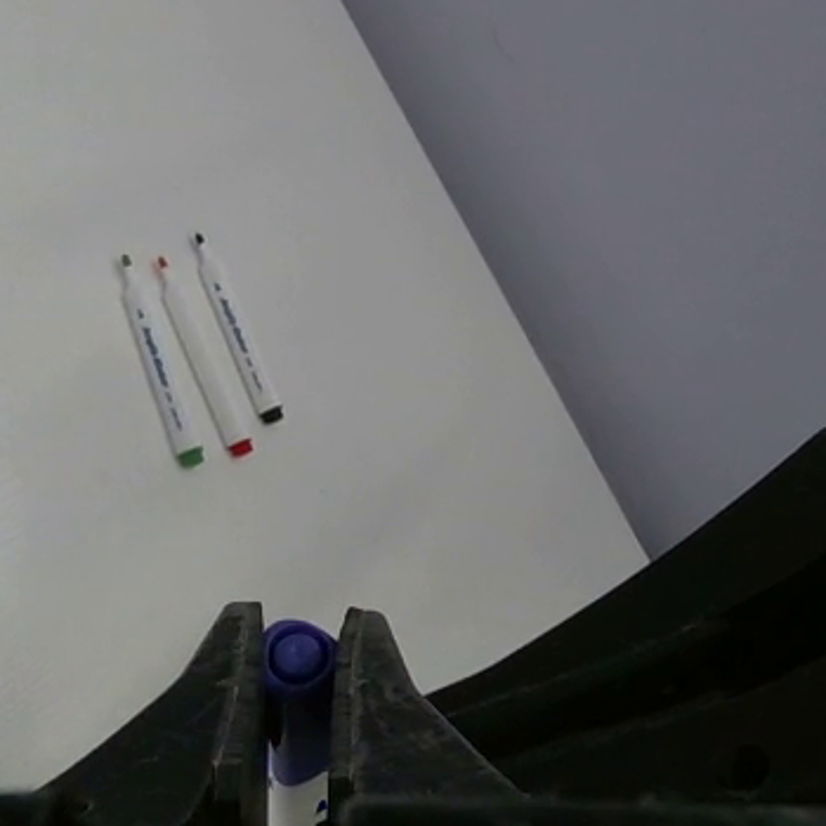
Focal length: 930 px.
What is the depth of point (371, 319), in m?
0.597
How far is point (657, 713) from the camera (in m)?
0.161
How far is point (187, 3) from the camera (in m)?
0.563
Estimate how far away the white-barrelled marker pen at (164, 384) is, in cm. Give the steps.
True size: about 11.2 cm
Endpoints: (120, 259), (193, 466)
Size in the image = sqrt((193 - 120)^2 + (466 - 259)^2) = 219 px
Distance = focal length * true size / size in the image = 930 * 11.2 / 219 = 47.6 cm
